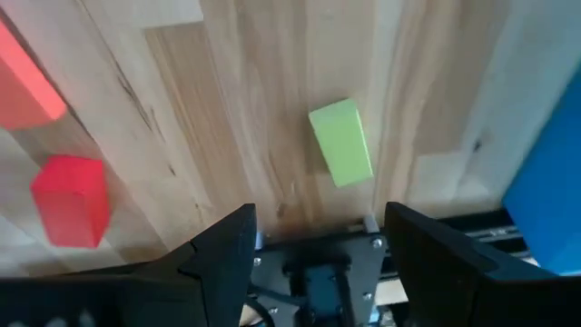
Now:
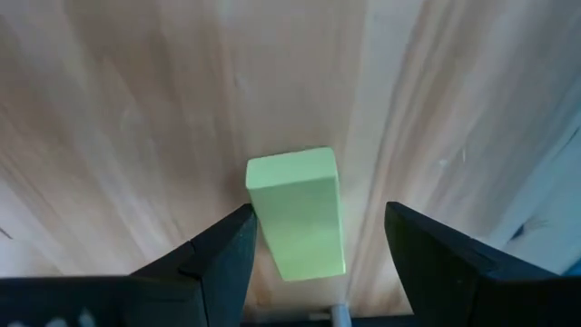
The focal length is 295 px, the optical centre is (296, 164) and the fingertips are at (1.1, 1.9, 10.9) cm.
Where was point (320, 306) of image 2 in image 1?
[356, 217]
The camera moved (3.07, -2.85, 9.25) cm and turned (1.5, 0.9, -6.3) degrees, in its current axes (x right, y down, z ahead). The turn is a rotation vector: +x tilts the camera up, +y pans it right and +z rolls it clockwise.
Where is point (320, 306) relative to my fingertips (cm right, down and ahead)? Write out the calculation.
Same point in image 1: (356, 217)
Lens distortion: small
With the camera's turn undone = (356, 217) rotated by (-1.5, -0.9, 6.3) degrees = (345, 231)
Parallax in y = 231 - 306 = -75 px
Pixels from centre = 231 - 164 = 67 px
Depth = (focal length · move down - pixels from centre · move ahead) / parallax = (295 · (-2.85) - 67 · 9.25) / (-75) = (-840.75 - 619.75) / (-75) = -1460.5 / (-75) = 19.5 cm
Right of the camera = (x - centre x) · depth / focal length = (320 - 296) · 19.5 / 295 = 1.6 cm
Down from the camera = (y - centre y) · depth / focal length = (306 - 164) · 19.5 / 295 = 9.4 cm
Offset = (right, down, depth) - fingertips = (1.6, 9.4, 19.5) - (1.1, 1.9, 10.9) = (0.5, 7.5, 8.6) cm
Between the fingers? no
